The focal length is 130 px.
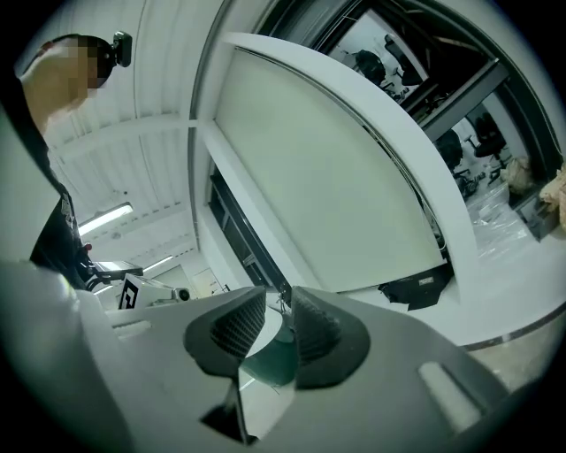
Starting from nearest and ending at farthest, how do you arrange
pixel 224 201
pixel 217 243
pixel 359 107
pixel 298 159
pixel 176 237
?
pixel 359 107, pixel 298 159, pixel 224 201, pixel 217 243, pixel 176 237

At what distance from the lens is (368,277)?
24.14 inches

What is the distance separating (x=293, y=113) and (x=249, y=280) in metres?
2.341

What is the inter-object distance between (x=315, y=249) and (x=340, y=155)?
554 mm

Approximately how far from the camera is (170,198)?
1.974 metres

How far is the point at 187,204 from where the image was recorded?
224.6 cm

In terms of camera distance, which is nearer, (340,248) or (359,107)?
(359,107)

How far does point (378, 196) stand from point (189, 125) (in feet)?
5.860

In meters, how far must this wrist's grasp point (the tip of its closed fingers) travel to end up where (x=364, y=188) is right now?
0.570

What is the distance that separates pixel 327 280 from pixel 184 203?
2.777 metres

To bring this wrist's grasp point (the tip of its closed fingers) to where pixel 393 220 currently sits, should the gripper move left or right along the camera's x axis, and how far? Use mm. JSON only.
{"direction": "right", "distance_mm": 467}

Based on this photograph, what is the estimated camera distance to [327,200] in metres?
0.646

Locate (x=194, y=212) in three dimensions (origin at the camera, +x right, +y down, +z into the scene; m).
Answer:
(-1.923, -0.221, 2.558)

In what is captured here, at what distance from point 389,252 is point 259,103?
1125 millimetres

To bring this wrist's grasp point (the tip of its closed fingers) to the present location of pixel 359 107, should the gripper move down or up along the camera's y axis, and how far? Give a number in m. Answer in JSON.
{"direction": "up", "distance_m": 0.408}

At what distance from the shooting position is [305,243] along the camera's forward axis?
860mm

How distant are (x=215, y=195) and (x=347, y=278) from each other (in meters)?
2.371

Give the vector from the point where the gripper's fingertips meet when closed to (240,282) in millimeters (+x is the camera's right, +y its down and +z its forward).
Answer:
(-732, 963, 1997)

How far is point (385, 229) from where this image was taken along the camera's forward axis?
49.8cm

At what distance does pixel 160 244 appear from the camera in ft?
9.430

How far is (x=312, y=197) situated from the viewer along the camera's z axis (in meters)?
0.701

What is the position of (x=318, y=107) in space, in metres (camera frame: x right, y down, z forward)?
(0.163, -0.535, 0.494)

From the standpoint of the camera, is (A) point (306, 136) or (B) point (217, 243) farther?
(B) point (217, 243)

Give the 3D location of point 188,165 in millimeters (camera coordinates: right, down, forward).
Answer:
(-1316, -808, 1544)

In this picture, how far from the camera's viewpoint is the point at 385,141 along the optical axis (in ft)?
1.245

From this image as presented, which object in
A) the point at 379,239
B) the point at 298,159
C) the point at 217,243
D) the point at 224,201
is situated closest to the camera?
the point at 379,239
